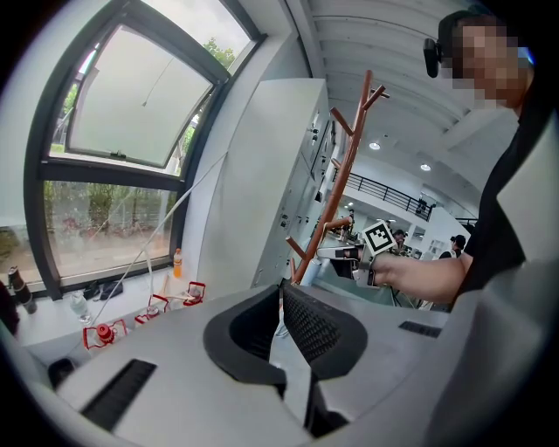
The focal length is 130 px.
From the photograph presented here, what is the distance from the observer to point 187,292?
0.716 m

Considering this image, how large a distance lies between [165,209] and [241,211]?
0.745m

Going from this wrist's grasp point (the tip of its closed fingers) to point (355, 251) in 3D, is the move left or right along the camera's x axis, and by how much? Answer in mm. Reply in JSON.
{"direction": "right", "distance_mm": 183}

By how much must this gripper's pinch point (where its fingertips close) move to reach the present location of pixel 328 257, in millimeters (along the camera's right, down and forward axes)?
(122, 40, 225)

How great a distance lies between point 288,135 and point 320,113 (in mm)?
266

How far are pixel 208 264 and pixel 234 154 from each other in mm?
695

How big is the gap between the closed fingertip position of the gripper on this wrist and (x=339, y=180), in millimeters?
341

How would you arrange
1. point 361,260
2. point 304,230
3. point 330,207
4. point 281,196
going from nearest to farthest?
1. point 361,260
2. point 330,207
3. point 281,196
4. point 304,230

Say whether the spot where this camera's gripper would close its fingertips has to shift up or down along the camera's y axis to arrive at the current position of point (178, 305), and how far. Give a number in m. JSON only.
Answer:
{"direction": "down", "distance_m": 0.435}

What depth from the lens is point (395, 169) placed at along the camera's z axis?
501.0 centimetres

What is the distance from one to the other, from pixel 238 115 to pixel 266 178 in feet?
1.627

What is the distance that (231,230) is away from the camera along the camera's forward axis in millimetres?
691

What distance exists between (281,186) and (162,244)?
44.35 inches

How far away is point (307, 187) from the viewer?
0.898 m

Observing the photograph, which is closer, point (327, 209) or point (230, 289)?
point (327, 209)

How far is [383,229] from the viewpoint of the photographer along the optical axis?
0.910 feet

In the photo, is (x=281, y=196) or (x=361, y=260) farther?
(x=281, y=196)

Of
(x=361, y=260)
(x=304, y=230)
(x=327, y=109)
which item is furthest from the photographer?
(x=304, y=230)

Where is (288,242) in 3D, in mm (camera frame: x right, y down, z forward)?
(25, 58, 380)

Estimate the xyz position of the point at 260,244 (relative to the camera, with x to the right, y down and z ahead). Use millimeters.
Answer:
(-94, 110, 626)

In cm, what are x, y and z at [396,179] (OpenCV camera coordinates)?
(567.0, -210.2, 507.7)

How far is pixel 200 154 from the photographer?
78.7 centimetres

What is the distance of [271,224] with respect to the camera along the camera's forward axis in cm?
60.2

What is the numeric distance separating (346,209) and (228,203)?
22.715ft

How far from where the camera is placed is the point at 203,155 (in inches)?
30.85

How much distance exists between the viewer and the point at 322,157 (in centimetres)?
87.5

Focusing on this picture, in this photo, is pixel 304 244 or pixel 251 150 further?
pixel 304 244
